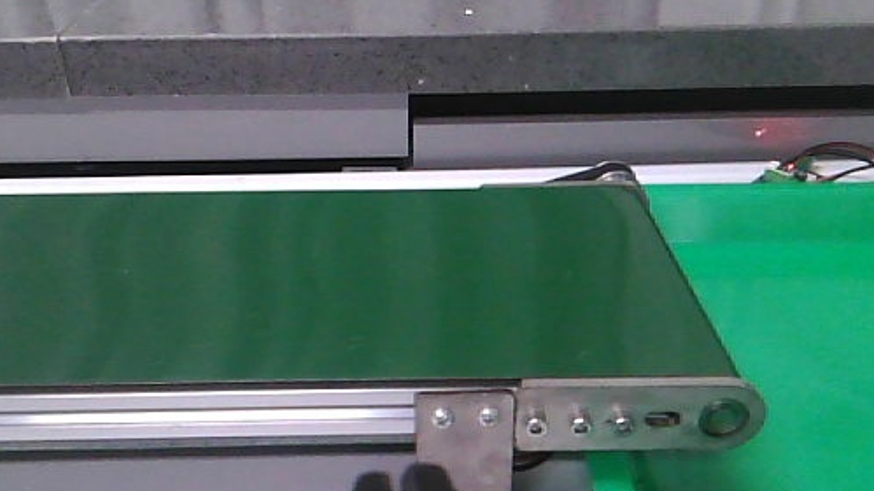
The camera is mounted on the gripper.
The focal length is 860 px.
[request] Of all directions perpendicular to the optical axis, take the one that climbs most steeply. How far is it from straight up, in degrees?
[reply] 29
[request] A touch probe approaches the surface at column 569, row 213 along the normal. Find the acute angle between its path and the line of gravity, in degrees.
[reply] 1
